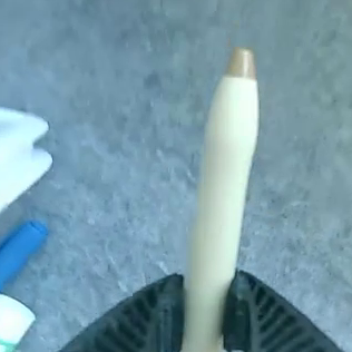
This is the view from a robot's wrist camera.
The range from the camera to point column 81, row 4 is 25.7 centimetres.
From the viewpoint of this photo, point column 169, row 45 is 25.3 centimetres away.
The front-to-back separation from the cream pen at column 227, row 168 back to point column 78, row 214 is 12.8 centimetres.
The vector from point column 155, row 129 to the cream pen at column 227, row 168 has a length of 13.6 centimetres.
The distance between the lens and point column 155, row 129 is 24.7 centimetres.
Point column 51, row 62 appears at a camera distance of 25.3 centimetres.
